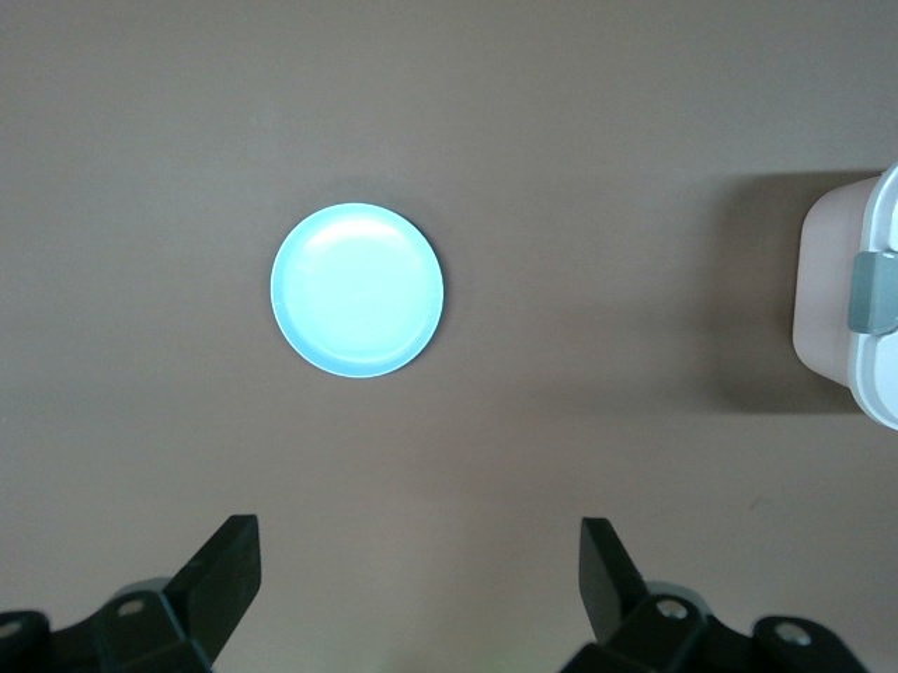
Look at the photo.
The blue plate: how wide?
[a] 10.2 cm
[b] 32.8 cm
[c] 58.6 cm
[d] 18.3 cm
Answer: [d] 18.3 cm
